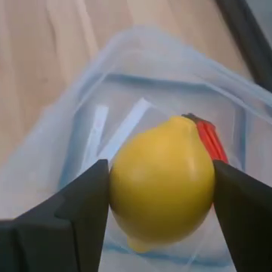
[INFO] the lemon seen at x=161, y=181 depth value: 3 in
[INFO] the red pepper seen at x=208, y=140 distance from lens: 8 in
